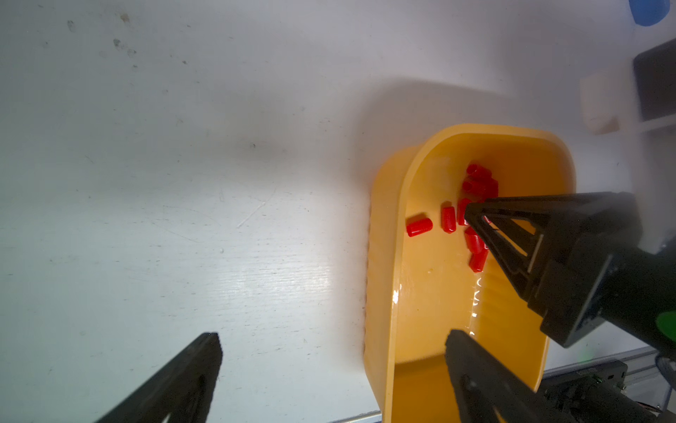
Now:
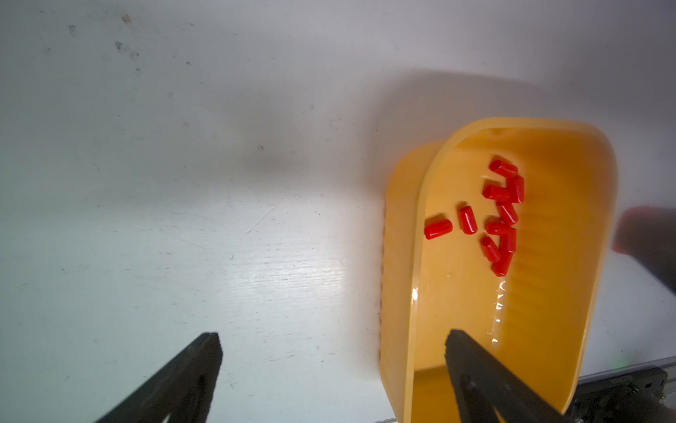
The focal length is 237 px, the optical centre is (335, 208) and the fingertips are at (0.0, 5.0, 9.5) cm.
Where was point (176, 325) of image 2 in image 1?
[165, 318]
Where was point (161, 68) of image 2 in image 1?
[157, 66]
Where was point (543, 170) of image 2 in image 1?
[513, 175]
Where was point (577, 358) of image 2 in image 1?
[543, 349]
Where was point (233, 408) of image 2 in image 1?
[220, 401]
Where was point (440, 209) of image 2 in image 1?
[421, 208]
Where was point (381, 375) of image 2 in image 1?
[366, 368]
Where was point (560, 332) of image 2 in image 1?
[529, 324]
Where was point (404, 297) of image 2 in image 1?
[386, 292]
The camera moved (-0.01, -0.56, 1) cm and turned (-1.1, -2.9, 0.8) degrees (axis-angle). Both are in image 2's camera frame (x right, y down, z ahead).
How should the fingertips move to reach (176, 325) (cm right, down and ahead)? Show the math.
Match in image 1: (165, 318)
Lens distortion: small
Without the rotation = (165, 318) rotated by (1.1, 2.9, -0.8) degrees = (185, 311)
Parallax in y = 311 - 325 = -14 px
Pixels from centre = 311 - 208 = 103 px
Depth = (focal length × move down - pixels from centre × move ahead) / parallax = (237 × (-0.56) - 103 × 1) / (-14) = (-132.72 - 103) / (-14) = -235.72 / (-14) = 16.8 cm
Right of the camera ≈ -11.2 cm
Down from the camera ≈ 7.8 cm
From the fingertips = (right, down, depth) - fingertips = (-11.2, 7.8, 16.8) - (0.0, 5.0, 9.5) = (-11.2, 2.8, 7.3) cm
Is that point where the fingertips would close? no
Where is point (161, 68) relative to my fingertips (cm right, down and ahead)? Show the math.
Match in image 1: (157, 66)
Lens distortion: small, but non-square pixels can throw off triangulation
Depth ≈ 14.3 cm
Right of the camera ≈ -10.6 cm
Down from the camera ≈ -7.9 cm
From the fingertips = (right, down, depth) - fingertips = (-10.6, -7.9, 14.3) - (0.0, 5.0, 9.5) = (-10.6, -12.9, 4.8) cm
Is that point where the fingertips would close? no
